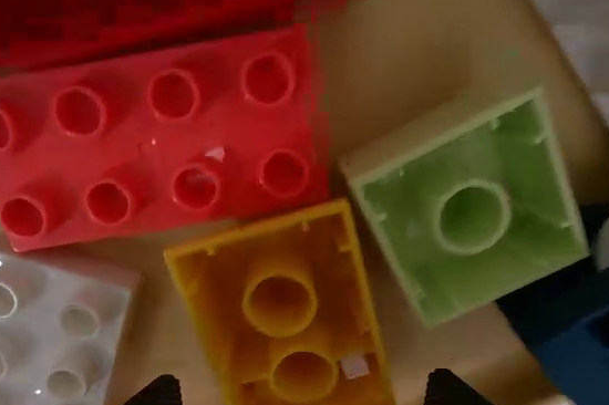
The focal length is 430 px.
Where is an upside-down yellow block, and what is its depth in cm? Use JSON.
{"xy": [317, 373], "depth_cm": 8.9}
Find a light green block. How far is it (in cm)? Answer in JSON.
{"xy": [473, 207], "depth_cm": 7.9}
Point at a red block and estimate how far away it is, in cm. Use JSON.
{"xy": [151, 137], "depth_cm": 7.8}
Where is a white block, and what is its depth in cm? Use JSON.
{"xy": [33, 356], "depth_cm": 9.5}
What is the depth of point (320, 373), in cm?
8.8
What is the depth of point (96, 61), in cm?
7.4
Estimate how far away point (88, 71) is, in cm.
7.3
